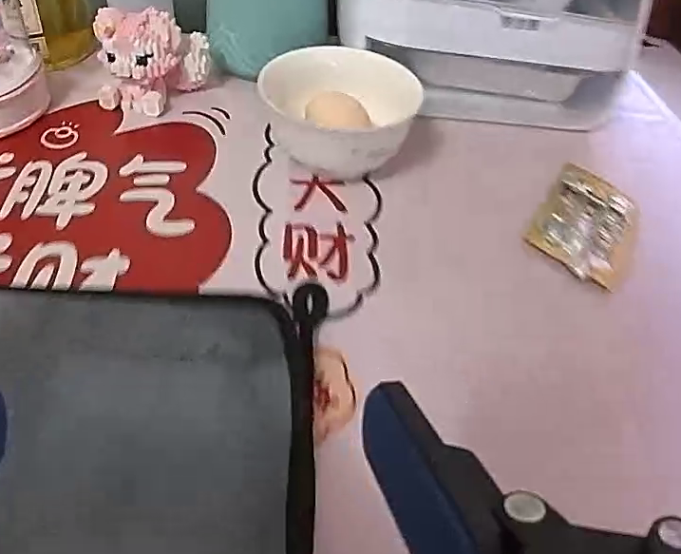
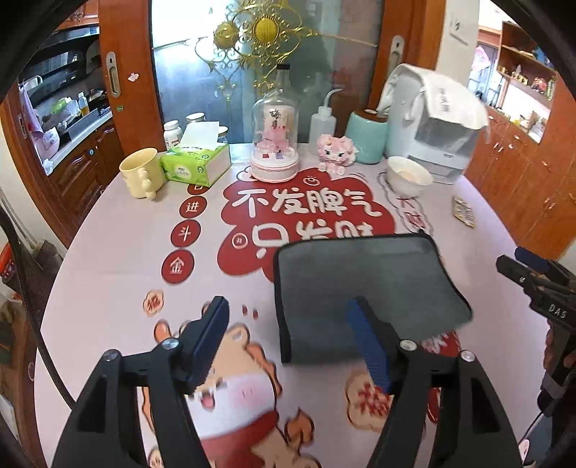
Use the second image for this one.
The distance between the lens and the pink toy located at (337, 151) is 451 millimeters.
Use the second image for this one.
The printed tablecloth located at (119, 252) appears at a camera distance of 315 millimeters.
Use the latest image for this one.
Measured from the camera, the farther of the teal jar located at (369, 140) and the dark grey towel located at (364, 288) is the teal jar.
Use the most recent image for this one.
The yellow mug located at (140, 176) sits 347 millimeters from the camera.
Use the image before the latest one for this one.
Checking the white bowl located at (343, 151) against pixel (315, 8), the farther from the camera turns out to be pixel (315, 8).
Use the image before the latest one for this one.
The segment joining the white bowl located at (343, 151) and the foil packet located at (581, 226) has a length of 183 millimeters.
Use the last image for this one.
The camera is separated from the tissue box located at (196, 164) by 390 millimeters.
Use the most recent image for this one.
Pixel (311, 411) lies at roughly 196 millimeters from the camera.
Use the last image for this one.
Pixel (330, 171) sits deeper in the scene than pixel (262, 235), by 134 millimeters.
